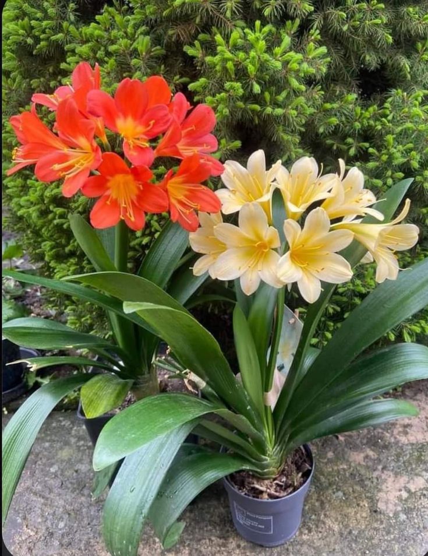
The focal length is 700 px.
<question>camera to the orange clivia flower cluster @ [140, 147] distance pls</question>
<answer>657 mm.</answer>
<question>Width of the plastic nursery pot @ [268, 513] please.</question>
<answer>107 mm.</answer>
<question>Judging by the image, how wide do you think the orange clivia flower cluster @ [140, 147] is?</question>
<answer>205 mm.</answer>
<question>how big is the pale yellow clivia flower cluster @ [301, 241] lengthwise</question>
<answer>233 mm.</answer>
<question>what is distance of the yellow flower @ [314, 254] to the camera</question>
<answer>703 mm.</answer>
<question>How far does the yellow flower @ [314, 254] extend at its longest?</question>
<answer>94 mm.</answer>
